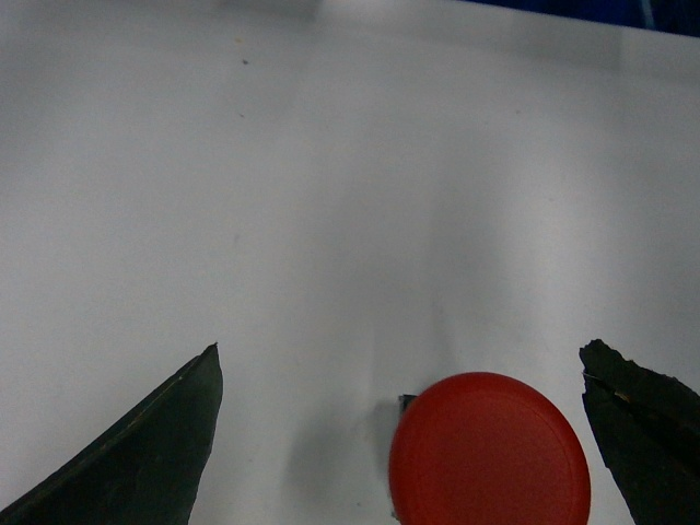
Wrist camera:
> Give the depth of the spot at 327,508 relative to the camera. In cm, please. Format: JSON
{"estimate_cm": 14.4}
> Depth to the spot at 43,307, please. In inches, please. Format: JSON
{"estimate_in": 6.5}
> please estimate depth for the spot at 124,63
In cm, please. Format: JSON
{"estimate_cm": 20.9}
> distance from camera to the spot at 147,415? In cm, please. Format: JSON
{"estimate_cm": 7.6}
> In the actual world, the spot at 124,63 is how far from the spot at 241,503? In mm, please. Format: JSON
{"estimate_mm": 202}
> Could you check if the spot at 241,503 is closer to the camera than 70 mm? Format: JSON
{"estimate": false}
